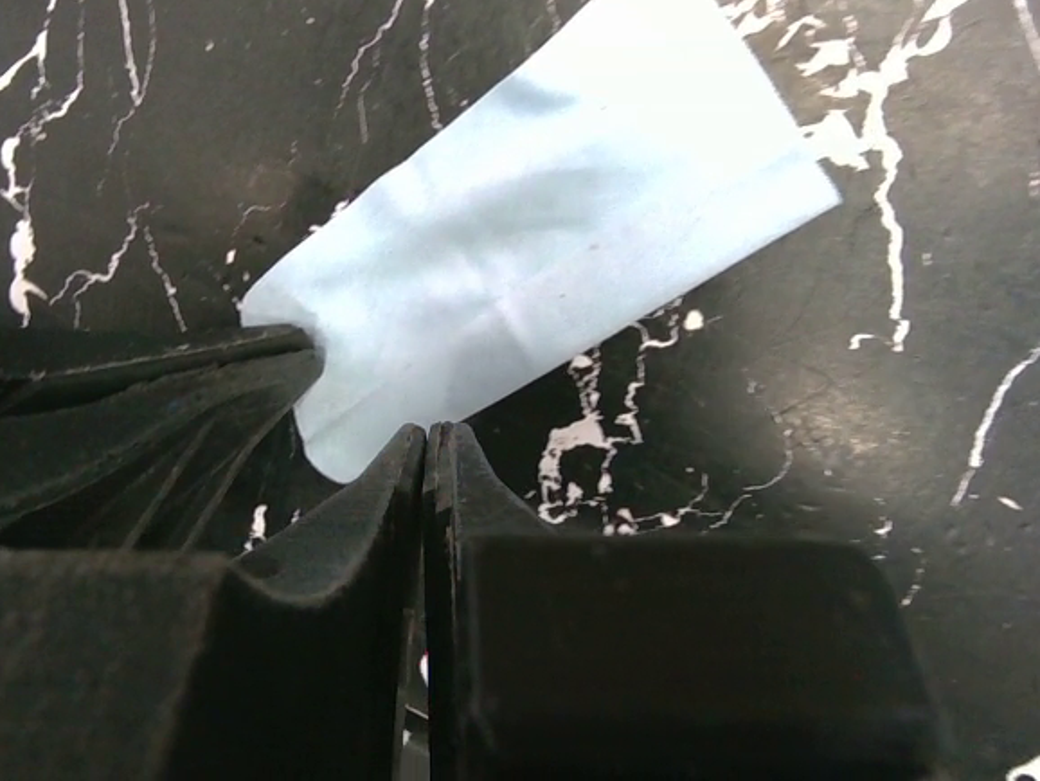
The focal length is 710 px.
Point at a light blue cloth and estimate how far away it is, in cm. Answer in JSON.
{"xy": [637, 159], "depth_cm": 15.6}
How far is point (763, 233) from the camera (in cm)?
15.3
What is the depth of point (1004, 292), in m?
0.14
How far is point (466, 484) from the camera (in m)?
0.10
